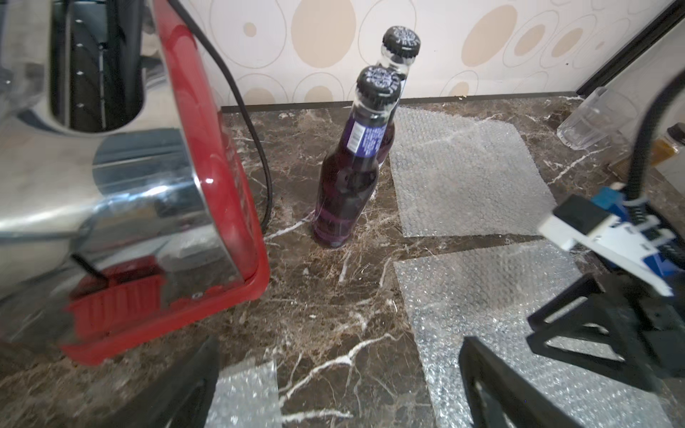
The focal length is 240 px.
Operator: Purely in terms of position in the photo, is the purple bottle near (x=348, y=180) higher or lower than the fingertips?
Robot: higher
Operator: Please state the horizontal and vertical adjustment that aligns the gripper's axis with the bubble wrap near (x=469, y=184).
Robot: 22.5 cm to the right / 5.7 cm down
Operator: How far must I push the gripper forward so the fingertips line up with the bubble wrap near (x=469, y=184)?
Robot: 32.7 cm
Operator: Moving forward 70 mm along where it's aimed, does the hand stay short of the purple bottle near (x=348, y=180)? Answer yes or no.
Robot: yes
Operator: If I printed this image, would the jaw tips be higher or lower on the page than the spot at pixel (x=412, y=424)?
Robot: higher
